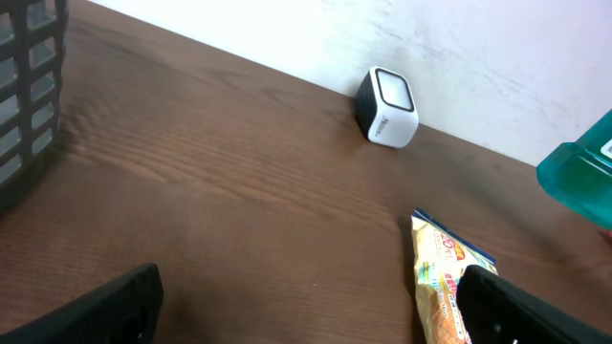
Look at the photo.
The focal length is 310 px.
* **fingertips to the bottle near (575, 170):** 0.207m
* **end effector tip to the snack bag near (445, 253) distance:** 0.272m
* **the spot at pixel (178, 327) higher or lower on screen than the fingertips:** lower
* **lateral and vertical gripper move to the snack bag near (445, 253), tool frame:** right: 0.143m; down: 0.144m
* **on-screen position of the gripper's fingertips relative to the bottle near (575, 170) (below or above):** below
